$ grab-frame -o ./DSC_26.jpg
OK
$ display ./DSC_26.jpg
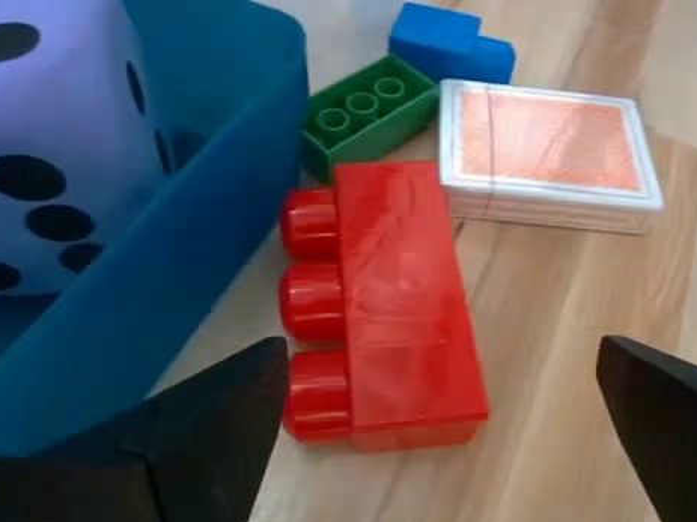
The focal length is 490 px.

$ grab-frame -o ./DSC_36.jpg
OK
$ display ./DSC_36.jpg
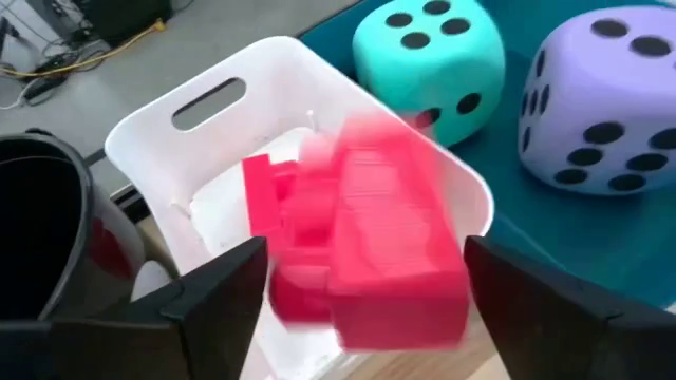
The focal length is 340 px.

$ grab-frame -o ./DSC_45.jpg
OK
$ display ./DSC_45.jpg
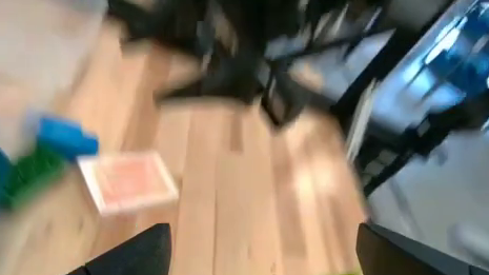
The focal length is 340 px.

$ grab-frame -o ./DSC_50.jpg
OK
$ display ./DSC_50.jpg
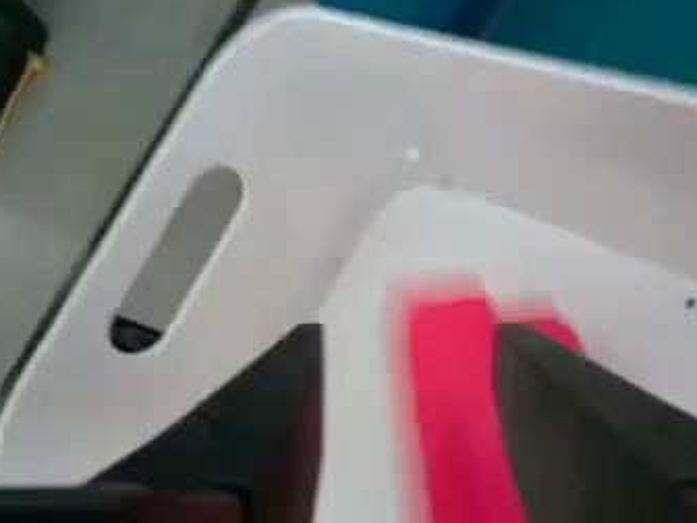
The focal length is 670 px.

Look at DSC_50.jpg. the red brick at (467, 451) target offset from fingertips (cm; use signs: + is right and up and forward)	[1, -3, 2]
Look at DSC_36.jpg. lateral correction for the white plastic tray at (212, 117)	left
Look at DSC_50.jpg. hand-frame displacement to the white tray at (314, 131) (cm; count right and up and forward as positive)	[-2, 2, 8]
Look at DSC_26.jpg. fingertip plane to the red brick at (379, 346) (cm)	3
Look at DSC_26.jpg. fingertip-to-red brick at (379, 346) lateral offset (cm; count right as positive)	-2
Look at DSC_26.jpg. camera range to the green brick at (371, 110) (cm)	21
